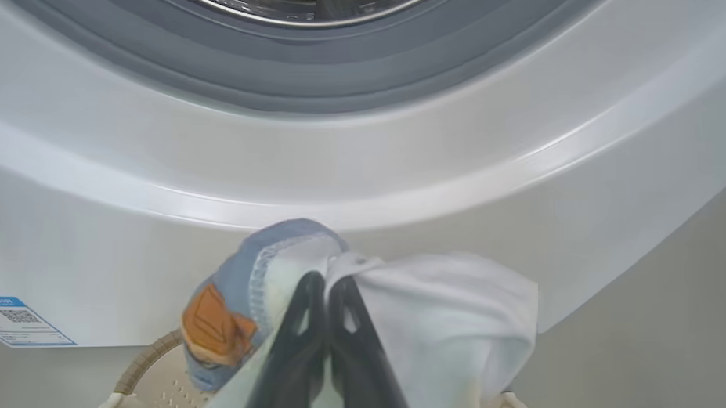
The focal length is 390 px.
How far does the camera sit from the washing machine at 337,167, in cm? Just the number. 23.6
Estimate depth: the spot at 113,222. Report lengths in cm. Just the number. 22.1
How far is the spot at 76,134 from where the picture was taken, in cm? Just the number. 18.9
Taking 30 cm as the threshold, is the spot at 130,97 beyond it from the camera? No
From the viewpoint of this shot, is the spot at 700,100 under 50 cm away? Yes
